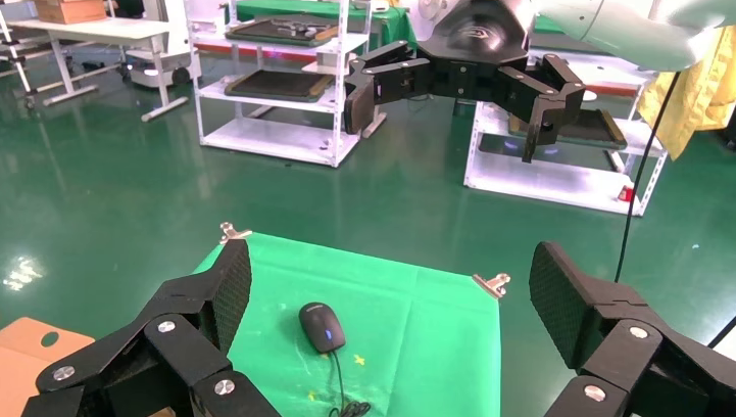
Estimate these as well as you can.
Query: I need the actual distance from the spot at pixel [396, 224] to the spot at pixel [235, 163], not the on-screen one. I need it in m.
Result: 1.02
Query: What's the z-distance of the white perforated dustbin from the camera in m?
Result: no white perforated dustbin in view
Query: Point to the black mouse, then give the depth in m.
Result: [323, 327], 0.69 m
